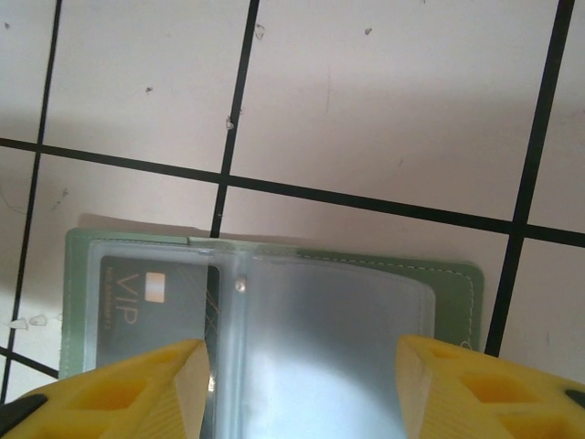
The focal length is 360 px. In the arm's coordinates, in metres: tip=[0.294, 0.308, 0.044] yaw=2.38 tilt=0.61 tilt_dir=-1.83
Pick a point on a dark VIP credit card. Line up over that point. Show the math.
Dark VIP credit card: at (151, 302)
Spot straight below the gripper: (327, 330)
Offset right in the picture ≈ -0.073 m
Offset up in the picture ≈ 0.007 m
Picture right, in the arm's axes = (cos(yaw), sin(yaw)) = (cos(2.38), sin(2.38)) = (-0.724, 0.690)
Picture up, in the arm's axes = (-sin(yaw), cos(yaw)) = (-0.690, -0.724)
Move = offset right × picture right + offset up × picture up = -0.073 × (-0.724, 0.690) + 0.007 × (-0.690, -0.724) = (0.048, -0.055) m
Target = tip + move = (0.294, 0.308) + (0.048, -0.055) = (0.342, 0.253) m
Distance to move = √(0.048² + (-0.055)²) = 0.073 m
Lined up already (within 0.02 m)? 0.073 ≥ 0.02, so no
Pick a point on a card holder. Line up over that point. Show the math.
Card holder: at (448, 283)
Spot straight below the gripper: (327, 330)
Offset right in the picture ≈ 0.039 m
Offset up in the picture ≈ 0.016 m
Picture right, in the arm's axes = (cos(yaw), sin(yaw)) = (cos(2.38), sin(2.38)) = (-0.724, 0.690)
Picture up, in the arm's axes = (-sin(yaw), cos(yaw)) = (-0.690, -0.724)
Move = offset right × picture right + offset up × picture up = 0.039 × (-0.724, 0.690) + 0.016 × (-0.690, -0.724) = (-0.039, 0.015) m
Target = tip + move = (0.294, 0.308) + (-0.039, 0.015) = (0.255, 0.323) m
Distance to move = √((-0.039)² + 0.015²) = 0.042 m
Lined up already (within 0.02 m)? 0.042 ≥ 0.02, so no
